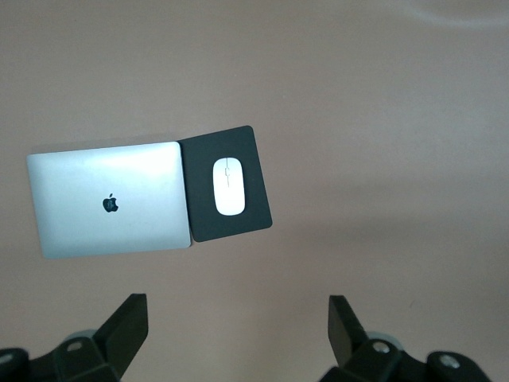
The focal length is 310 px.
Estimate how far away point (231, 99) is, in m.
0.601
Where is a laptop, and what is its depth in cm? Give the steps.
Location: (108, 200)
Edges: (34, 207), (185, 194)
Size in pixels = √((185 − 34)² + (207 − 194)²) = 152 px
Real size ≈ 30.2 cm
Depth = focal length × real size ÷ size in pixels = 310 × 30.2 ÷ 152 = 61.6 cm
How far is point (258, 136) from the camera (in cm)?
60.9
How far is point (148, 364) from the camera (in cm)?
65.6
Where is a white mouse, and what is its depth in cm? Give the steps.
Location: (227, 173)
Edges: (226, 157), (231, 215)
Size in pixels = √((231 − 226)² + (215 − 157)²) = 58 px
Real size ≈ 11.4 cm
Depth = focal length × real size ÷ size in pixels = 310 × 11.4 ÷ 58 = 60.9 cm
